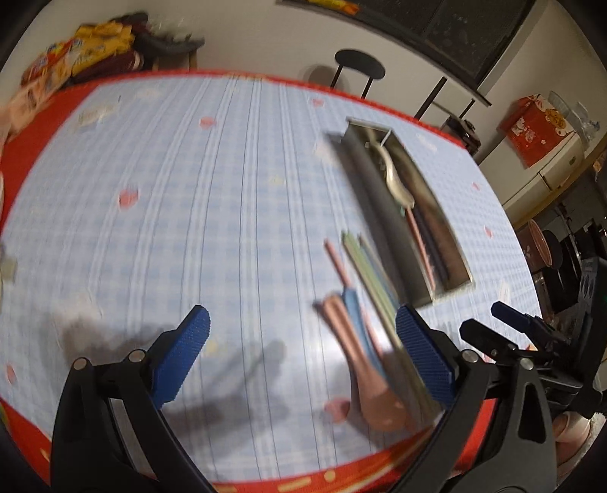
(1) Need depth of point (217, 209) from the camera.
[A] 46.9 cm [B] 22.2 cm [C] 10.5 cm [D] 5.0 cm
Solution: B
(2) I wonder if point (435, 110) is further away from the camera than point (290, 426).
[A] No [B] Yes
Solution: B
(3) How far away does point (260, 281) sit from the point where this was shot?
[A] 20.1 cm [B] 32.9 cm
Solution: A
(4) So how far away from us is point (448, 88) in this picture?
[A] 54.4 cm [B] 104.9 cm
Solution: B
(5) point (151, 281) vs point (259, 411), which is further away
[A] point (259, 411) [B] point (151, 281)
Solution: B
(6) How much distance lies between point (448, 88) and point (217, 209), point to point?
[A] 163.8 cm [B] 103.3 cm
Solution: A
